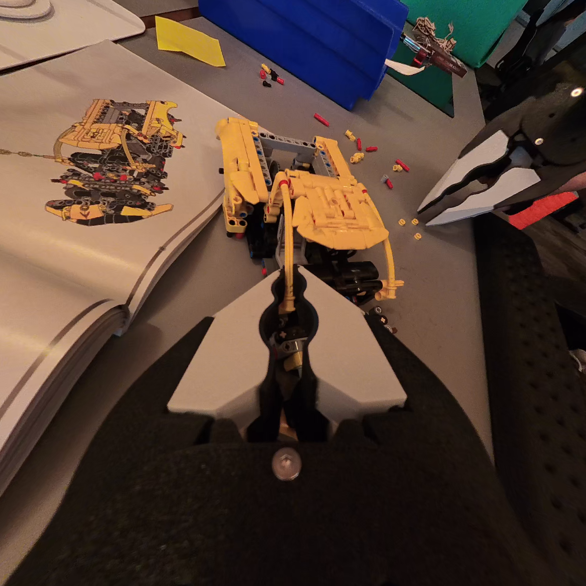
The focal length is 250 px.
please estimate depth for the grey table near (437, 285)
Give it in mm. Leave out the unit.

268

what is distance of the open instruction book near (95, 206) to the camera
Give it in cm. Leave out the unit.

15.3

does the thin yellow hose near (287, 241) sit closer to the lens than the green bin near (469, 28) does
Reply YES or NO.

YES

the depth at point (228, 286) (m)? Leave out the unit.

0.181

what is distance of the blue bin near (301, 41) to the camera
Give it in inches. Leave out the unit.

13.5

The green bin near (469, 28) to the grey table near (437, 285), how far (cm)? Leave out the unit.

123.1

